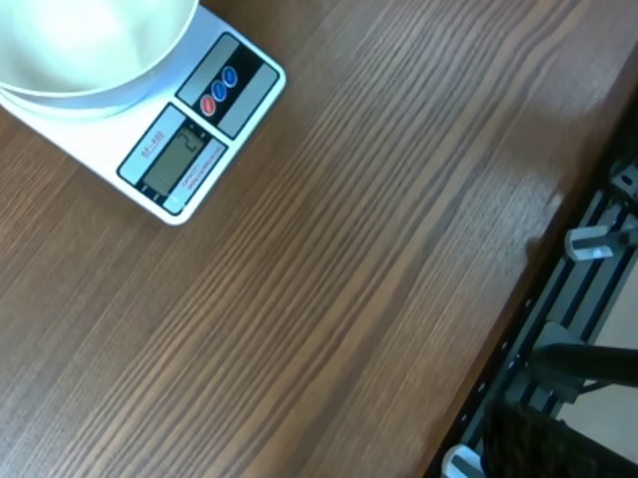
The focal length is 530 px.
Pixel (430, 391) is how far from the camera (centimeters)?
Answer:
42.8 cm.
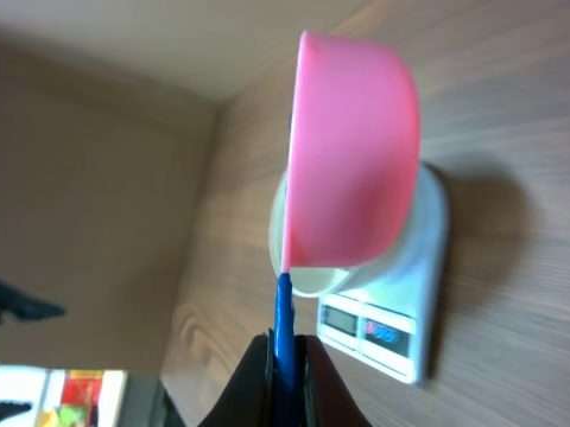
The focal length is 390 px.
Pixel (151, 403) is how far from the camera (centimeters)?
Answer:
224.8 cm.
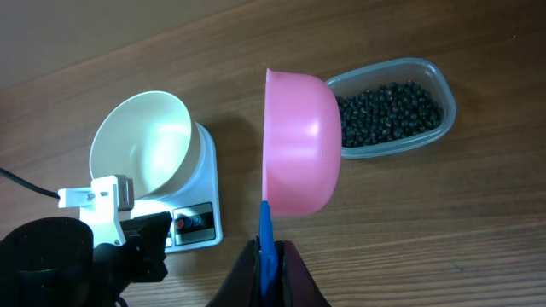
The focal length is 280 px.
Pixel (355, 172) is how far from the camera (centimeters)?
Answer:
39.5 cm.
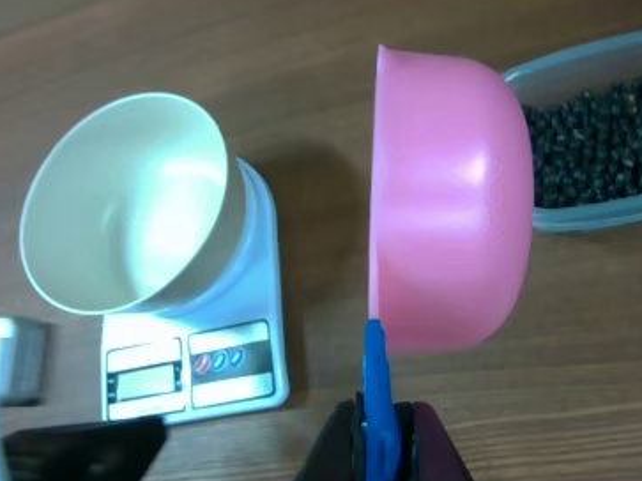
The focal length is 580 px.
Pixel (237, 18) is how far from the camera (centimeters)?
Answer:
58.1 cm.
